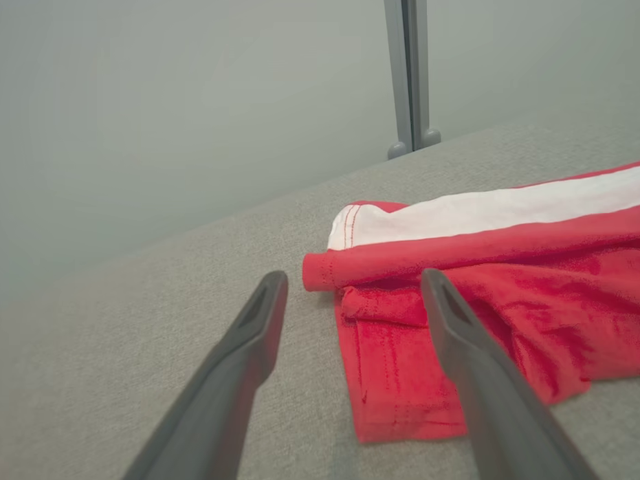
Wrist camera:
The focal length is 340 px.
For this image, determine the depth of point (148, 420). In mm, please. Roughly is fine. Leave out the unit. 172
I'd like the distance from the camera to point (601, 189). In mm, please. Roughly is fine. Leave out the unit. 171
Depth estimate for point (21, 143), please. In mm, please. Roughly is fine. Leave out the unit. 465
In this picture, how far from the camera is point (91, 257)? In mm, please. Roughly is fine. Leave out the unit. 571
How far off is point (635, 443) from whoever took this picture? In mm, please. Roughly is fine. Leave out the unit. 108
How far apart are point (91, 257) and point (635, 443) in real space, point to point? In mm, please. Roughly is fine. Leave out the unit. 670
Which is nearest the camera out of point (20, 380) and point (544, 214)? point (544, 214)
